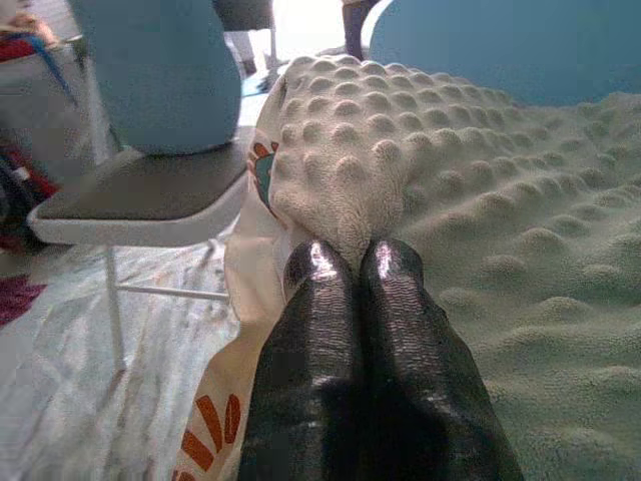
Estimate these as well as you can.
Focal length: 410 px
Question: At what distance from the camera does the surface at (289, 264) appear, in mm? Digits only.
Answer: 84

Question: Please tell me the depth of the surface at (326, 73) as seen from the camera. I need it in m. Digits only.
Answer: 0.176

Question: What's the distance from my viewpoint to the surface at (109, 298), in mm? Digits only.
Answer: 873

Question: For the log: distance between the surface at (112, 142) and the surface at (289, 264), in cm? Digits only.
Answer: 92.5

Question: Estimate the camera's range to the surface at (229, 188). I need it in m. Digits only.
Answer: 0.608

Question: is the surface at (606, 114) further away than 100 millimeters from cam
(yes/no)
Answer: yes

